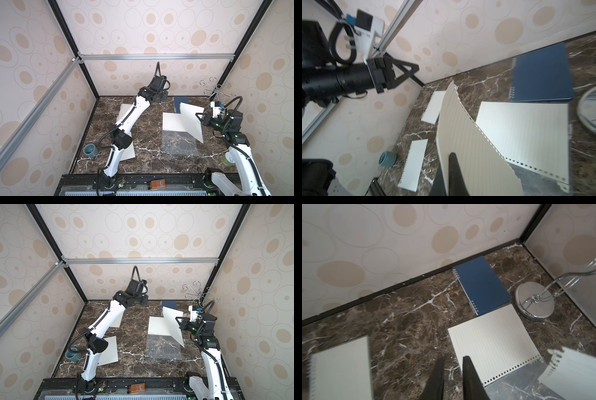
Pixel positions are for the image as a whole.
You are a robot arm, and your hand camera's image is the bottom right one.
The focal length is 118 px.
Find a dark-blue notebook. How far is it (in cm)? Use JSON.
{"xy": [480, 284], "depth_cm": 46.3}
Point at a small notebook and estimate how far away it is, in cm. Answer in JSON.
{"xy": [340, 371], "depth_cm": 33.1}
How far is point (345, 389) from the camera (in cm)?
31.8
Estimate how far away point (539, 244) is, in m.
0.57
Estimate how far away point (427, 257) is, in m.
0.45
